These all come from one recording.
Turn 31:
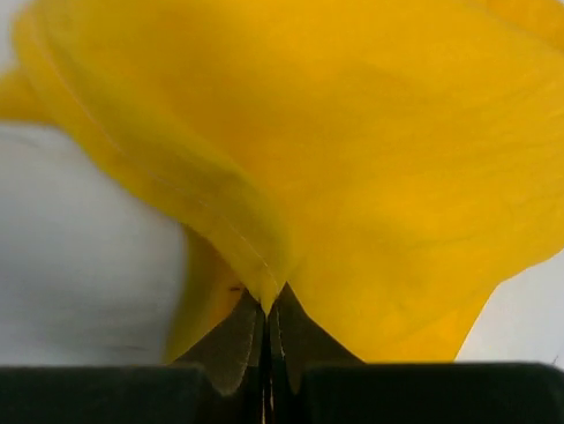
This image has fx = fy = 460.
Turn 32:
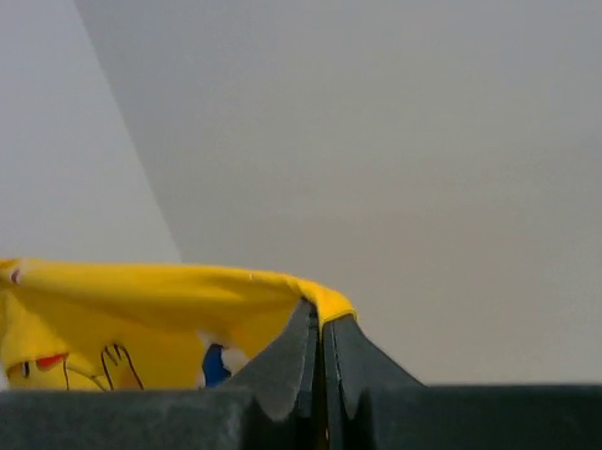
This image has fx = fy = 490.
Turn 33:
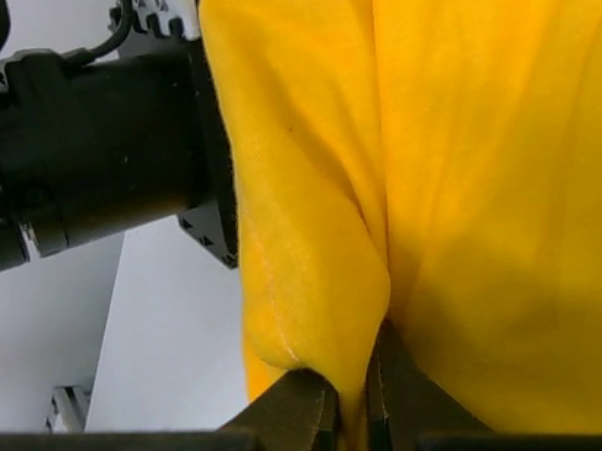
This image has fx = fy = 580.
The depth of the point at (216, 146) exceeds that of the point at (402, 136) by 5.1 cm.
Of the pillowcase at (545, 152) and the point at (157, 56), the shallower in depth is the pillowcase at (545, 152).
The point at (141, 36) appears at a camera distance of 20.6 cm.
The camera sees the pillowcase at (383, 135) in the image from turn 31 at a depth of 22.6 cm.
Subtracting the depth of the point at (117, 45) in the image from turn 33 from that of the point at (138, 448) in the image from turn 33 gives -17.1 cm.
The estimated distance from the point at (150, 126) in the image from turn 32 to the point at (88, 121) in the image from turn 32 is 11.8 cm.
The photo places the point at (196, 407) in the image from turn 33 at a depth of 40.4 cm.
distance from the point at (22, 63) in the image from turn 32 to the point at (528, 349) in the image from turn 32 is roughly 91.6 cm
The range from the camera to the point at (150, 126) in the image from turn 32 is 93.0 cm.
